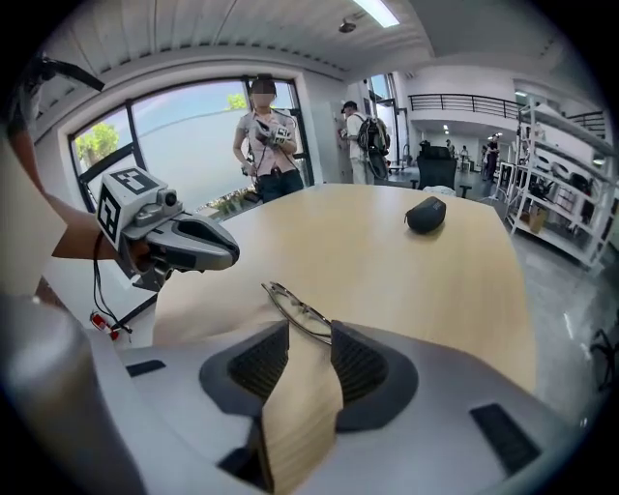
What distance separates pixel (364, 170) from the camera? Tell me briefly.
Answer:
The distance between the lens and pixel (364, 170) is 1902 mm.
Which is farther out, pixel (325, 275) or pixel (295, 373)? Tell me briefly.
Answer:
Of pixel (325, 275) and pixel (295, 373), the one sitting further away is pixel (325, 275).
how far is pixel (332, 375) from pixel (295, 373) in real life
Tell me briefly.
Answer:
Measured point to point, pixel (295, 373) and pixel (332, 375) are 39 mm apart.
What's nearer the camera in this picture, pixel (378, 284) or pixel (332, 375)? Tell me briefly.
Answer:
In the comparison between pixel (378, 284) and pixel (332, 375), the closer to the camera is pixel (332, 375).
